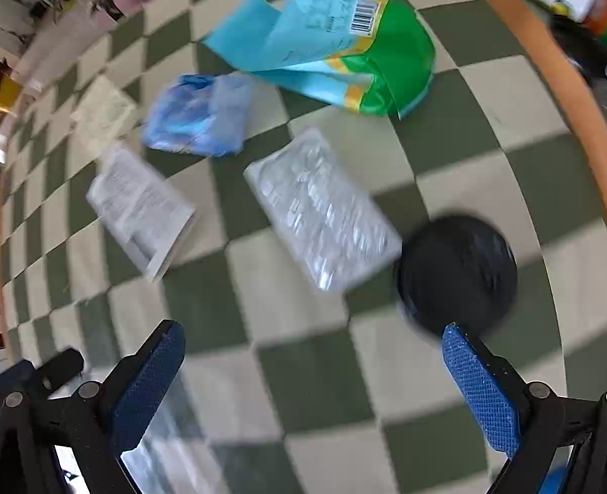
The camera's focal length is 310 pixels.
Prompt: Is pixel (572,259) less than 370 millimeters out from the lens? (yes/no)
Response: Yes

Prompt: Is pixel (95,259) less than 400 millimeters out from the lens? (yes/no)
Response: Yes

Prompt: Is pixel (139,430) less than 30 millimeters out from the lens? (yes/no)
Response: No

